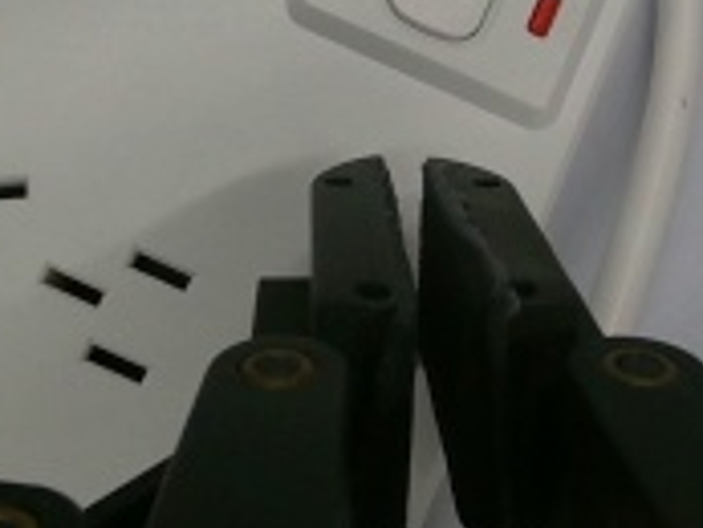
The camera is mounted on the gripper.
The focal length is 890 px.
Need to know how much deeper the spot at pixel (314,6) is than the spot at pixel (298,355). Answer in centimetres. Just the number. 4.1
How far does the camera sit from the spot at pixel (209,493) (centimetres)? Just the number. 6.0
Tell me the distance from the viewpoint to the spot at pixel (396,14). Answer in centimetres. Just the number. 11.4
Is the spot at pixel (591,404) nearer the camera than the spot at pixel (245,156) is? yes
